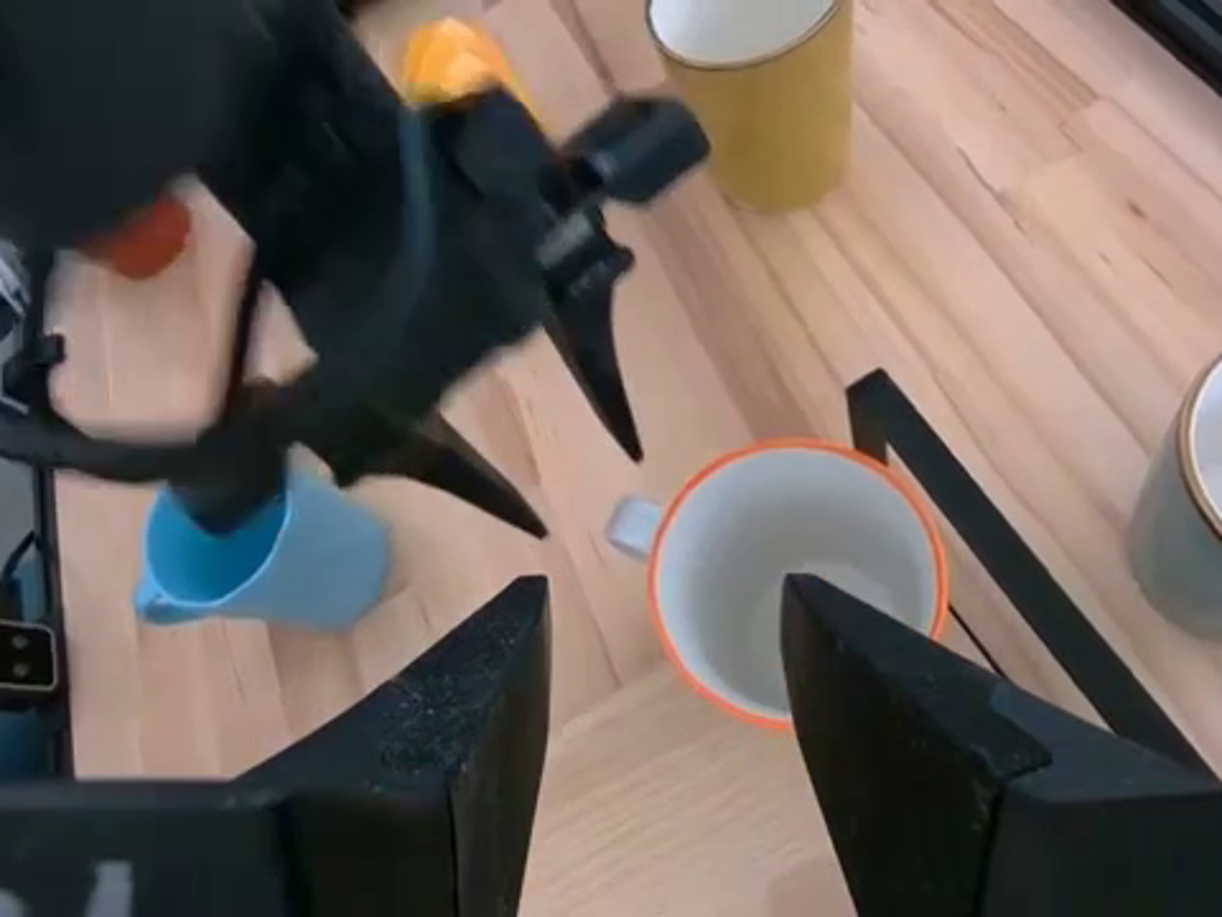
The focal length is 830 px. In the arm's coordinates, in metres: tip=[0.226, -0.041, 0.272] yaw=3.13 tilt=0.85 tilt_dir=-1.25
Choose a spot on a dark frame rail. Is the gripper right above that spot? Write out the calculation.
Dark frame rail: pixel (986, 551)
Spot straight below the gripper: (857, 774)
Error right in the picture ≈ 0.049 m
Error up in the picture ≈ 0.036 m
Picture right, in the arm's axes = (cos(yaw), sin(yaw)) = (cos(3.13), sin(3.13)) = (-1.000, 0.012)
Picture up, in the arm's axes = (-sin(yaw), cos(yaw)) = (-0.012, -1.000)
Move = error right × picture right + error up × picture up = 0.049 × (-1.000, 0.012) + 0.036 × (-0.012, -1.000) = (-0.049, -0.035) m
Target = tip + move = (0.226, -0.041) + (-0.049, -0.035) = (0.177, -0.076) m
Distance to move = √((-0.049)² + (-0.035)²) = 0.060 m
Lined up (within 0.02 m)? 0.060 ≥ 0.02, so no
